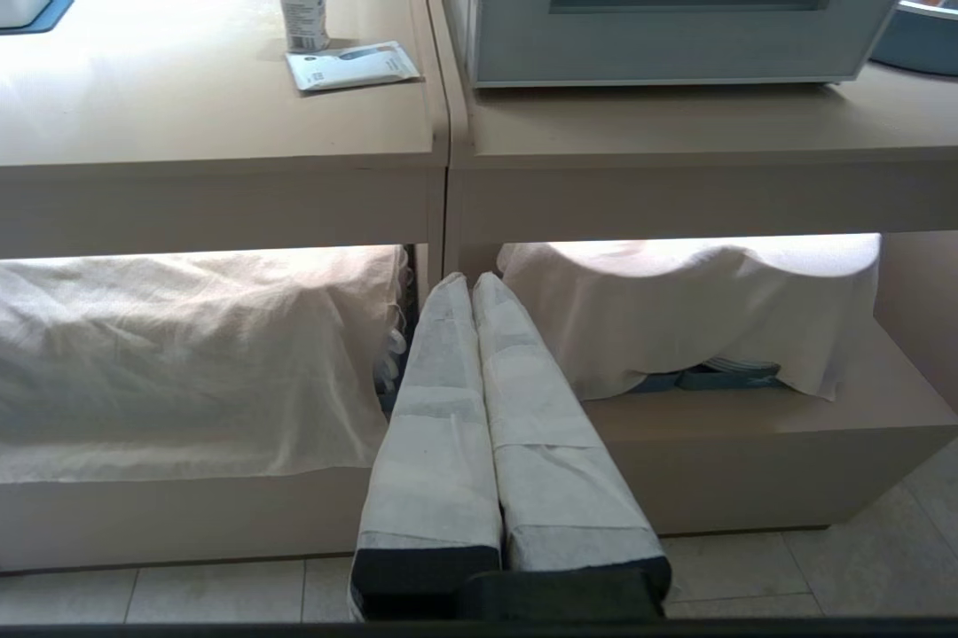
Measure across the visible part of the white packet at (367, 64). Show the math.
Physical size ≈ 12.0 cm
Endpoints: (293, 73), (410, 60)
Size in the image = √((410 - 293)² + (73 - 60)²) = 118 px
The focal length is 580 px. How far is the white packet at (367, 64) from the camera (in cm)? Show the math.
Depth = focal length · physical size / size in the image = 580 · 12.0 / 118 = 59.0 cm
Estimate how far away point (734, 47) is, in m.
0.53
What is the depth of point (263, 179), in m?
0.49
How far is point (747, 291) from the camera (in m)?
0.78
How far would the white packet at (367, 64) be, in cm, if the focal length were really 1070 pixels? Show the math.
Depth = focal length · physical size / size in the image = 1070 · 12.0 / 118 = 108.8 cm
